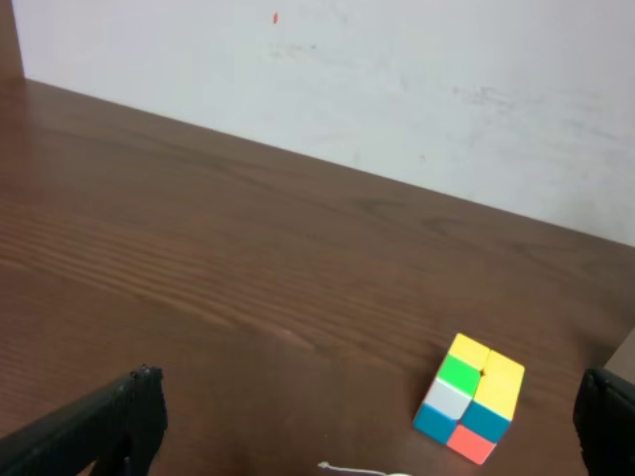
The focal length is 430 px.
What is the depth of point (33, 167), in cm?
43.7
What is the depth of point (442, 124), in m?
0.574
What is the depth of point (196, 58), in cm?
58.1
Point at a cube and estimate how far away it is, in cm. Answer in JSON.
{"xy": [465, 414], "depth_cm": 26.0}
